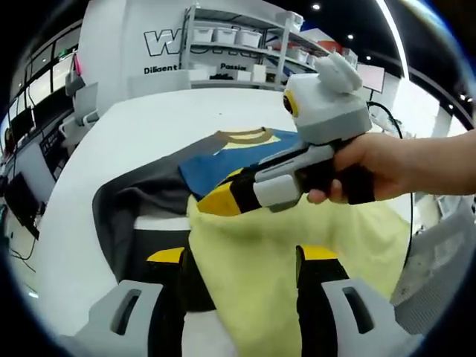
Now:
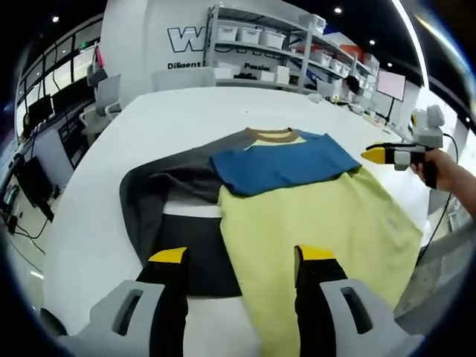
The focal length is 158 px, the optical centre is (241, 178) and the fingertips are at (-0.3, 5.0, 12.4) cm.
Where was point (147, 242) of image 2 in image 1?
[121, 259]
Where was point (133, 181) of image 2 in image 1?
[104, 198]
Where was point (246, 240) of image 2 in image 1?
[216, 252]
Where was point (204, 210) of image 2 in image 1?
[174, 222]
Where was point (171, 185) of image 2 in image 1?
[140, 199]
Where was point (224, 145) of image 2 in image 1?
[193, 151]
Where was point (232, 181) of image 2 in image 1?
[200, 189]
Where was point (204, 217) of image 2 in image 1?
[173, 230]
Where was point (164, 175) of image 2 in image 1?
[132, 190]
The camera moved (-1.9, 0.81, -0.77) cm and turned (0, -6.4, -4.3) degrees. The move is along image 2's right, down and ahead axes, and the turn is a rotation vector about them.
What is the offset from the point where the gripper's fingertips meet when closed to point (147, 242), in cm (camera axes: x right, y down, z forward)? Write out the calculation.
Match in image 1: (121, 259)
Lens distortion: too large to triangulate
Estimated depth: about 12.9 cm
Right of the camera: about -9.4 cm
Down from the camera: about 6.5 cm
Offset = (right, down, depth) - fingertips = (-9.4, 6.5, 12.9) - (-0.3, 5.0, 12.4) = (-9.1, 1.5, 0.5) cm
Would closing now pinch that exact spot? no
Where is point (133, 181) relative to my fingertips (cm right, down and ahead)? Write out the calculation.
Match in image 1: (104, 198)
Lens distortion: too large to triangulate
Estimated depth: about 16.8 cm
Right of the camera: about -13.8 cm
Down from the camera: about 0.5 cm
Offset = (right, down, depth) - fingertips = (-13.8, 0.5, 16.8) - (-0.3, 5.0, 12.4) = (-13.5, -4.5, 4.4) cm
Would closing now pinch that exact spot? no
